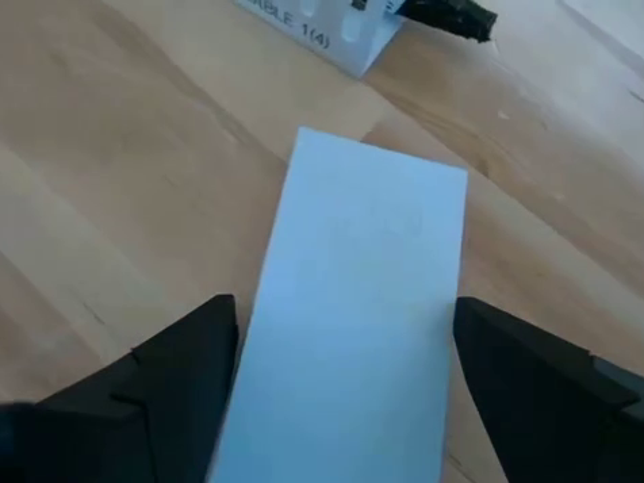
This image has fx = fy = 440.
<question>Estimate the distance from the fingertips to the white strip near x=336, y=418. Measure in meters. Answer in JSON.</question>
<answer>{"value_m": 0.023}</answer>
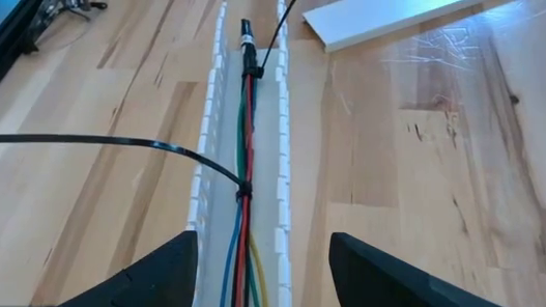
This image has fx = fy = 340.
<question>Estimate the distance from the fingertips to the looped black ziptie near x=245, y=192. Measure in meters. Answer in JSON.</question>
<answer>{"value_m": 0.120}</answer>
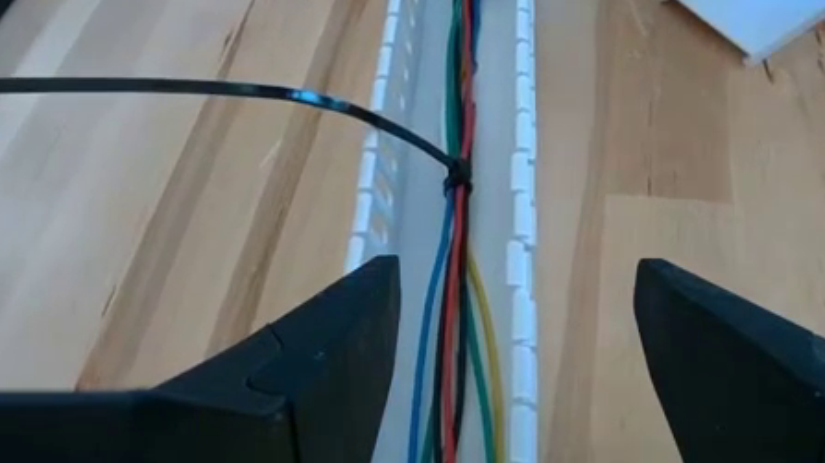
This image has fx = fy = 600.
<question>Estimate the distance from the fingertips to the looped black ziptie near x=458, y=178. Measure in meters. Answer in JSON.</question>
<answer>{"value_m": 0.120}</answer>
